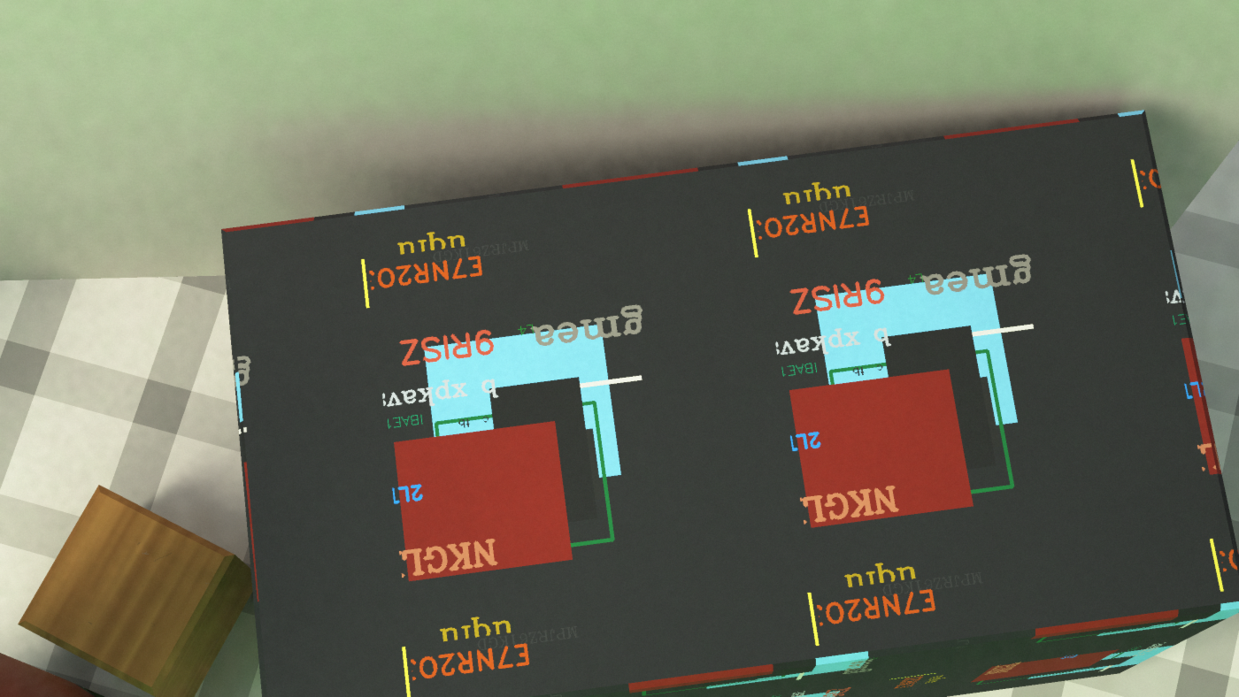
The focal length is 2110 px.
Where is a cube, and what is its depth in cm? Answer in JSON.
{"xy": [140, 597], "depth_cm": 32.6}
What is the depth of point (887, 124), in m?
0.301
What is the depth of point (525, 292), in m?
0.282
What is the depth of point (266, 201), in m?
0.328
